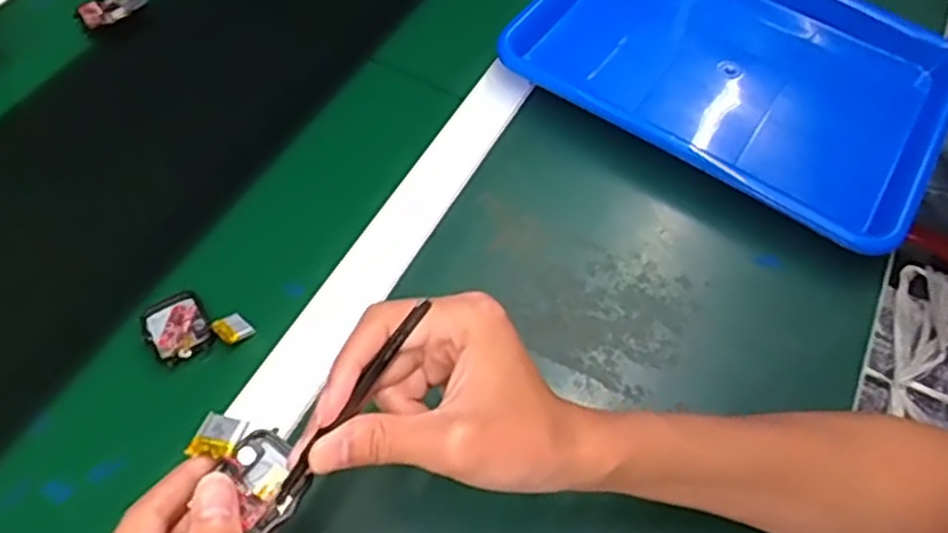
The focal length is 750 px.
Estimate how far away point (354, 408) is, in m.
0.317
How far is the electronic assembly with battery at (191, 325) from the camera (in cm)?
47.5
